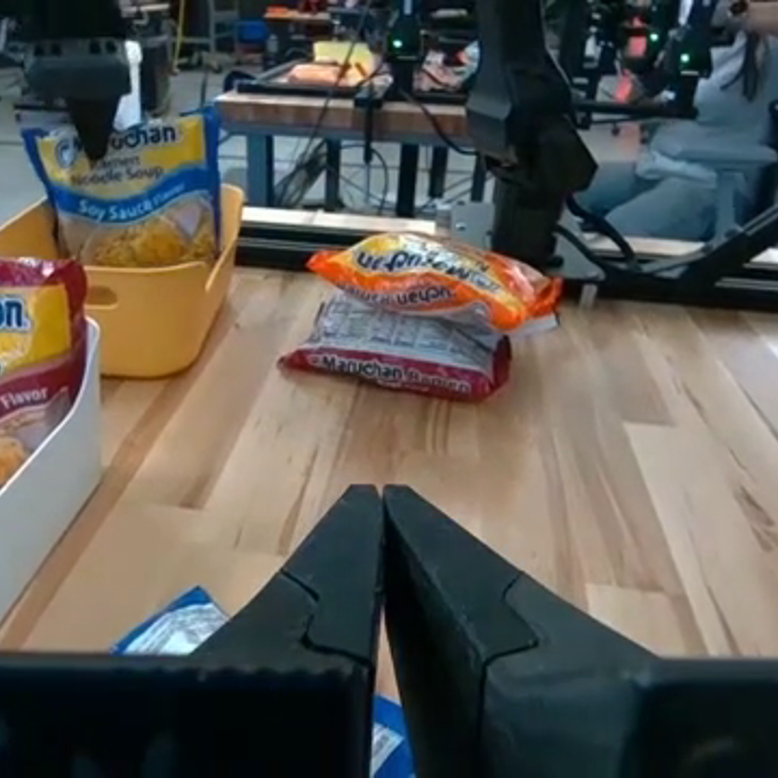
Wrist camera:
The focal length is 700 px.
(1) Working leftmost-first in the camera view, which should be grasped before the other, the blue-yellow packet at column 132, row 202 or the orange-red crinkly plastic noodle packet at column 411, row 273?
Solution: The blue-yellow packet
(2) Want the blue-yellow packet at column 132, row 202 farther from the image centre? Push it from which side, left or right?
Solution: Right
